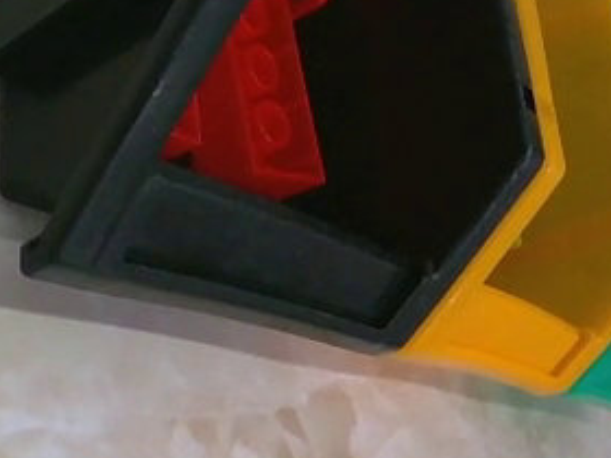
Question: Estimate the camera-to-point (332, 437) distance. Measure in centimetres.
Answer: Approx. 25.6cm

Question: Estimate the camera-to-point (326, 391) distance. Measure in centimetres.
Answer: Approx. 25.9cm

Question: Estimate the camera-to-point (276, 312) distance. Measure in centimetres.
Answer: Approx. 19.6cm

